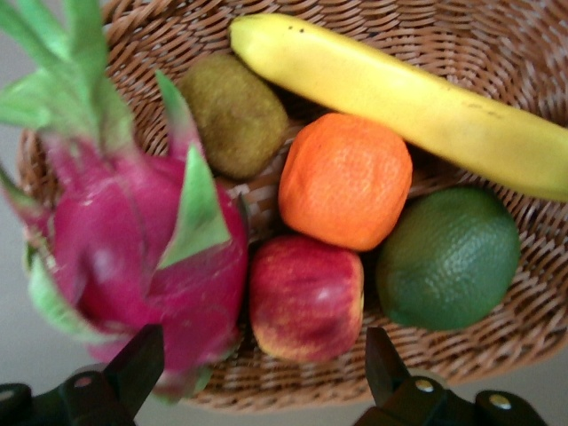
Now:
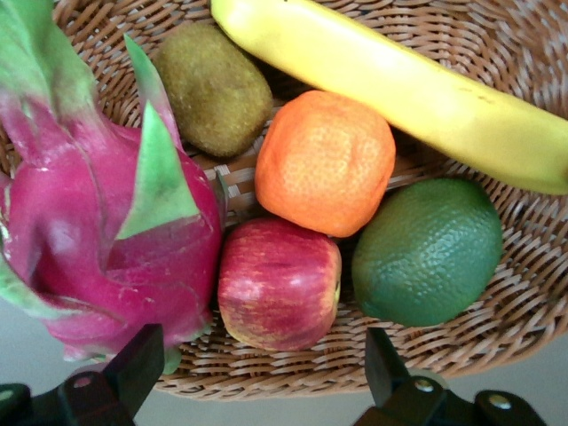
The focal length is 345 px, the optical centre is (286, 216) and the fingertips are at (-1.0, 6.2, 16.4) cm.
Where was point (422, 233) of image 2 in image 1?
[445, 242]
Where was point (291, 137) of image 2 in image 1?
[316, 159]
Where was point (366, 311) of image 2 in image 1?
[393, 319]
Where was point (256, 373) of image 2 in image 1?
[286, 384]
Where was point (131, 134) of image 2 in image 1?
[164, 166]
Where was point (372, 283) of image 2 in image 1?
[399, 292]
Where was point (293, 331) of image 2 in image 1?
[325, 342]
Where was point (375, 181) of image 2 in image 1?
[397, 197]
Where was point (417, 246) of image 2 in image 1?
[441, 254]
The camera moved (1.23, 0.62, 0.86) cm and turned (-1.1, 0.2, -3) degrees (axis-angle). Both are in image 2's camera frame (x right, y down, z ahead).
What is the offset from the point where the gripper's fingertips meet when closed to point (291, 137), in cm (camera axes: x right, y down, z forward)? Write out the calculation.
In image 1: (316, 159)
Lens distortion: small
Without the rotation = (316, 159) rotated by (1.1, -0.2, 3) degrees = (318, 154)
Disparity in x = 318 - 291 = 27 px
Pixels from centre = 318 - 286 = 32 px
Depth = (focal length * move right - pixels from centre * move ahead) / disparity = (345 * 1.23 - 32 * 0.86) / 27 = (424.35 - 27.52) / 27 = 396.83 / 27 = 14.7 cm
Right of the camera = (x - centre x) * depth / focal length = (291 - 286) * 14.7 / 345 = 0.2 cm
Down from the camera = (y - centre y) * depth / focal length = (137 - 216) * 14.7 / 345 = -3.4 cm
From the fingertips = (right, down, depth) - fingertips = (0.2, -3.4, 14.7) - (-1.0, 6.2, 16.4) = (1.2, -9.6, -1.7) cm
Is that point where the fingertips would close? no
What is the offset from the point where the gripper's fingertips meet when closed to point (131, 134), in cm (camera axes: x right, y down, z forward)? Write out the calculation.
In image 1: (164, 166)
Lens distortion: small
Without the rotation = (164, 166) rotated by (1.1, -0.2, 3) degrees = (165, 153)
Disparity in x = 165 - 131 = 34 px
Pixels from centre = 165 - 286 = -121 px
Depth = (focal length * move right - pixels from centre * move ahead) / disparity = (345 * 1.23 - (-121) * 0.86) / 34 = (424.35 - (-104.06)) / 34 = 528.41 / 34 = 15.5 cm
Right of the camera = (x - centre x) * depth / focal length = (131 - 286) * 15.5 / 345 = -7.0 cm
Down from the camera = (y - centre y) * depth / focal length = (134 - 216) * 15.5 / 345 = -3.7 cm
From the fingertips = (right, down, depth) - fingertips = (-7.0, -3.7, 15.5) - (-1.0, 6.2, 16.4) = (-6.0, -9.9, -0.9) cm
Is that point where the fingertips would close? no
